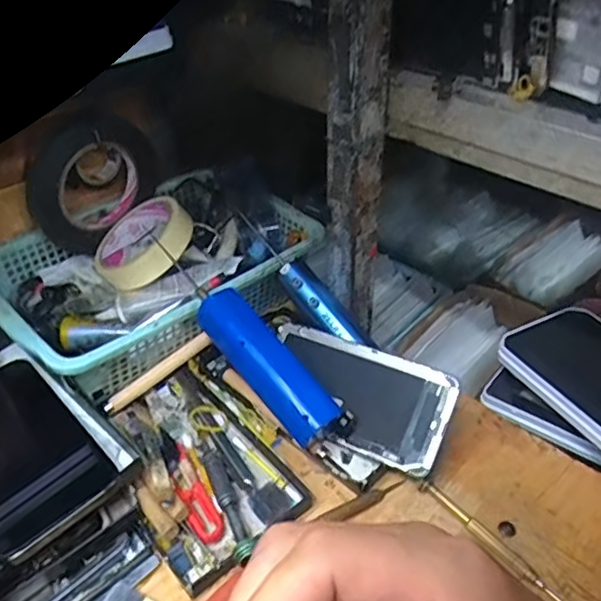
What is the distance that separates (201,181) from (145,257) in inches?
5.02

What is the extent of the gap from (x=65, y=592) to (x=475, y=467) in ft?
0.921

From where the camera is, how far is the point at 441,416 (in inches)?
16.10

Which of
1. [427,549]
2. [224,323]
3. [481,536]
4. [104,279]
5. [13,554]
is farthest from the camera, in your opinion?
[104,279]

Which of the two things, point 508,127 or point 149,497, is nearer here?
point 508,127

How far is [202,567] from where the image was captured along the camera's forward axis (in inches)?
14.81

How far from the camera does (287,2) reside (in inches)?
18.26

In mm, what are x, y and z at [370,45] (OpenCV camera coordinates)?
(43, -155, 368)

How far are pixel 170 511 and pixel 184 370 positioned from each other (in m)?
0.135

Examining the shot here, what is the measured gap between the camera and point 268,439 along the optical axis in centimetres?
44.2

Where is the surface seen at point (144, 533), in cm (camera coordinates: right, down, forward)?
(-10.0, 15.0, 38.7)

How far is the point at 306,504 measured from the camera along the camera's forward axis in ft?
1.328

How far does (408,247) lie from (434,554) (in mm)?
646

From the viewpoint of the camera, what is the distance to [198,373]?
1.617ft

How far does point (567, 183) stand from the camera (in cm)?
34.5

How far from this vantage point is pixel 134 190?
0.571 meters

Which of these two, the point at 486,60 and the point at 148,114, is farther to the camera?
the point at 148,114

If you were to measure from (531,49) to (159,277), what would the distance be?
0.337 metres

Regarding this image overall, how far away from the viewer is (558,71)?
1.158 ft

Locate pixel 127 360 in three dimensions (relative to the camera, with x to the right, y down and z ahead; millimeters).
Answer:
(-133, 46, 465)

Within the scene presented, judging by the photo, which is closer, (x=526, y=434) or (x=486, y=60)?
(x=486, y=60)

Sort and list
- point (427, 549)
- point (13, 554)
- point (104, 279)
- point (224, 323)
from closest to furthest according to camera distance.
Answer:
point (427, 549) → point (13, 554) → point (224, 323) → point (104, 279)

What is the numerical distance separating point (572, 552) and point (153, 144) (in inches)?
19.00
